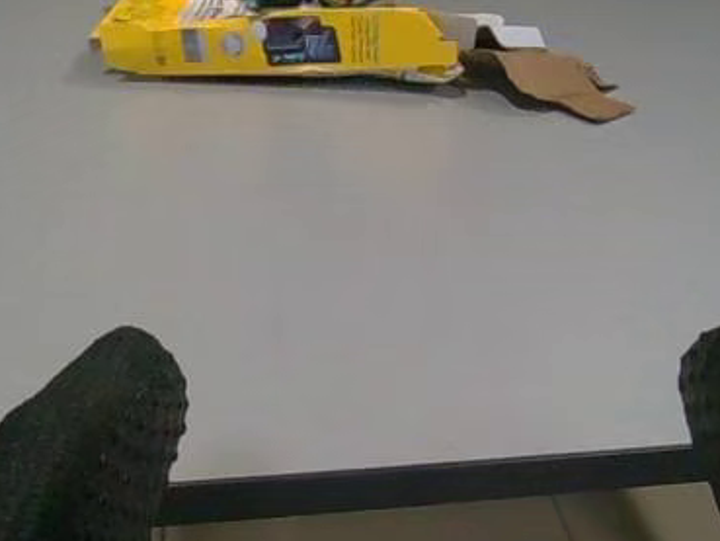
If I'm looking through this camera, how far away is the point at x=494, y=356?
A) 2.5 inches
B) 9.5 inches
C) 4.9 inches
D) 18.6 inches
B)
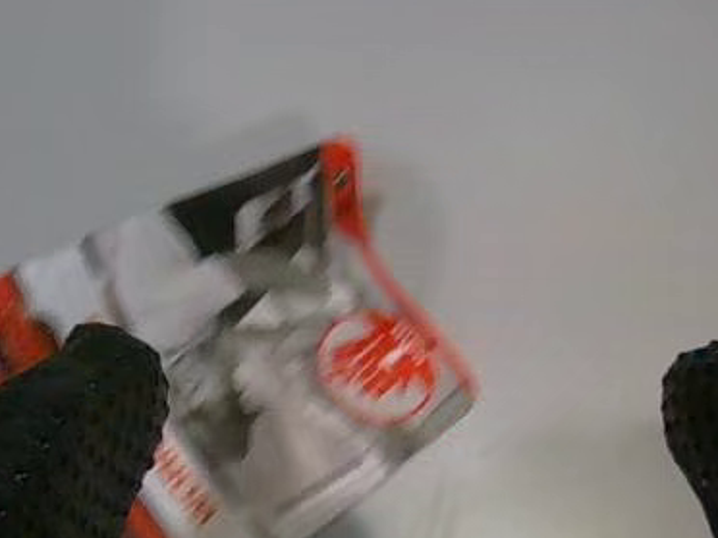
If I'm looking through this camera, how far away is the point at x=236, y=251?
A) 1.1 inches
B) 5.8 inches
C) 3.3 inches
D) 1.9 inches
B)
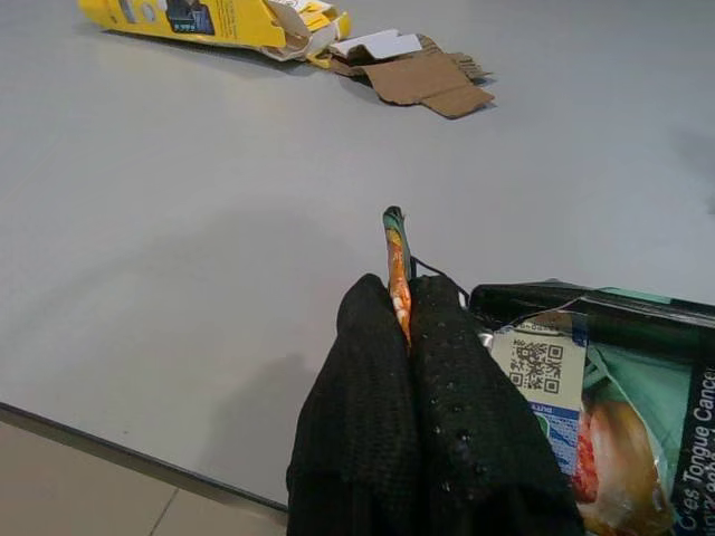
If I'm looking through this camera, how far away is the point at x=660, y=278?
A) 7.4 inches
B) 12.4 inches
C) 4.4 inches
A)
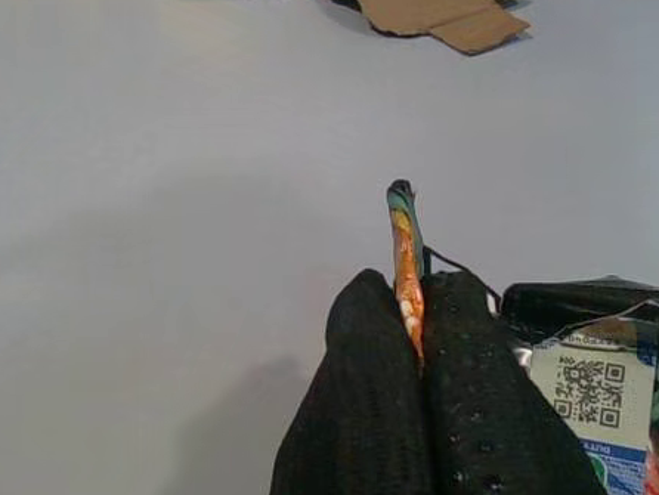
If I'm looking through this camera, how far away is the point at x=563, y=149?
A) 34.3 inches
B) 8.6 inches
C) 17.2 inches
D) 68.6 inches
B)
